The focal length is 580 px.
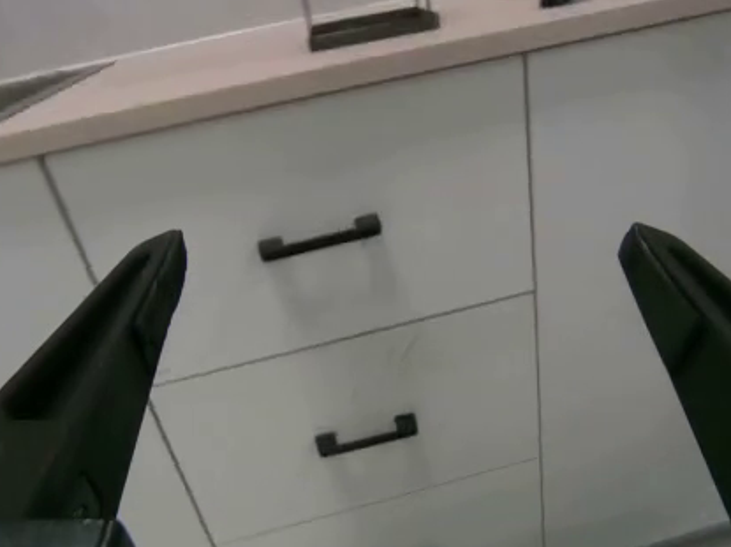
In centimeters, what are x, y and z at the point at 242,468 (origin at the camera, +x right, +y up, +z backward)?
(-12.3, -19.6, -57.0)

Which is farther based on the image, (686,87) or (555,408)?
(555,408)

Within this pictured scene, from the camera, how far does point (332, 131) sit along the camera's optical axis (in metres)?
0.45

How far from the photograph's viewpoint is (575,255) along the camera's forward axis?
1.773 feet

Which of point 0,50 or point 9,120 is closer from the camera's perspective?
point 9,120

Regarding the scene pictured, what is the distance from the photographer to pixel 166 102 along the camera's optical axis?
40.9 cm

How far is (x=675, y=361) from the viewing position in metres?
0.11

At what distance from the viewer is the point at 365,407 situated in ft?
1.86

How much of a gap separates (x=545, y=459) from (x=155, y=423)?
42.1cm

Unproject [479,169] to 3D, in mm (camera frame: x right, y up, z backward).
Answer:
(97, 88, -489)

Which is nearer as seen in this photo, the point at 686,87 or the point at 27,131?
the point at 27,131

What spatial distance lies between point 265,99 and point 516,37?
19.5 centimetres

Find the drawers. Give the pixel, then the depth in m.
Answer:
(317, 238), 0.469 m

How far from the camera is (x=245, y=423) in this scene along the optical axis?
54.9cm

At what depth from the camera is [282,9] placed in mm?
947

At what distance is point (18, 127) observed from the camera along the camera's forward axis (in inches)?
16.52

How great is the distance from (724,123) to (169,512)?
2.118 ft

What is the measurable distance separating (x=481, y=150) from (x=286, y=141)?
16.2cm
